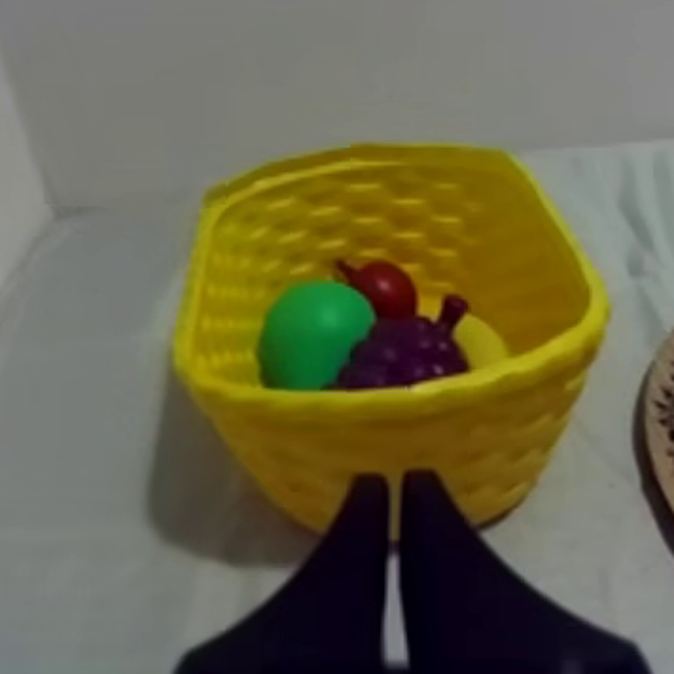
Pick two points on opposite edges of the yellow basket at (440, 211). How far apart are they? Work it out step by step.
Real size ≈ 17.9 cm
Opposite edges: (174, 344), (602, 328)
Size in the image = √((602 - 174)² + (344 - 328)²) = 428 px
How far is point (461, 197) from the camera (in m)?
0.458
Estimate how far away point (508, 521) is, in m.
0.343
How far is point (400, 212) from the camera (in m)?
0.474
